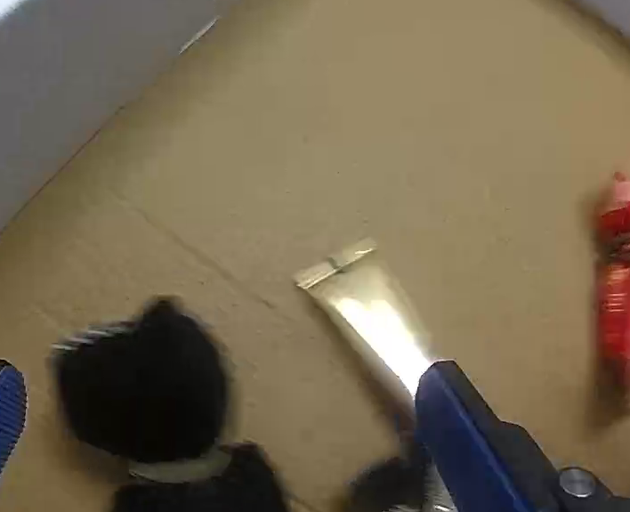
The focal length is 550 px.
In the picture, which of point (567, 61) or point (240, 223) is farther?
point (567, 61)

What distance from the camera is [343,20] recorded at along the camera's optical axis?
25.5 cm

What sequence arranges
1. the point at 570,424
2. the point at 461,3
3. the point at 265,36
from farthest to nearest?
the point at 461,3 → the point at 265,36 → the point at 570,424

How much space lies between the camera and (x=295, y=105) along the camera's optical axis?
228 mm

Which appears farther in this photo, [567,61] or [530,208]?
[567,61]

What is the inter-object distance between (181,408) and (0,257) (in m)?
0.095

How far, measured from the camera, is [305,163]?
0.219 metres

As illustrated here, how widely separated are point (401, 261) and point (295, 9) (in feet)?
0.441

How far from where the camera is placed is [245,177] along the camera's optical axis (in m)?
0.210

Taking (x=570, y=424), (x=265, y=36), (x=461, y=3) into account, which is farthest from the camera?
(x=461, y=3)

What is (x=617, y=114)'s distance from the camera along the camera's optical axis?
11.01 inches

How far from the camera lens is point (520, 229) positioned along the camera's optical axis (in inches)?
9.14

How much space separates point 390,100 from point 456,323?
0.344ft

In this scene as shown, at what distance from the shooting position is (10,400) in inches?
3.77

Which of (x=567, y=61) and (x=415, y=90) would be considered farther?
(x=567, y=61)

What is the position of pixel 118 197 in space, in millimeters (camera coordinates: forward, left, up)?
(194, 73, 22)

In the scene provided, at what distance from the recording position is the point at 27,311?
0.170m

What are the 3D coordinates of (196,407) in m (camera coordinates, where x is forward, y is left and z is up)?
(0.138, 0.030, -0.040)

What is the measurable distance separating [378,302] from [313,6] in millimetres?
153

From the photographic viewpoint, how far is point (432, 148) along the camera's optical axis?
0.239 m

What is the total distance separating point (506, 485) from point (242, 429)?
0.110 meters

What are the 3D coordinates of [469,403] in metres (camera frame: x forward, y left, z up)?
(0.096, -0.029, -0.027)
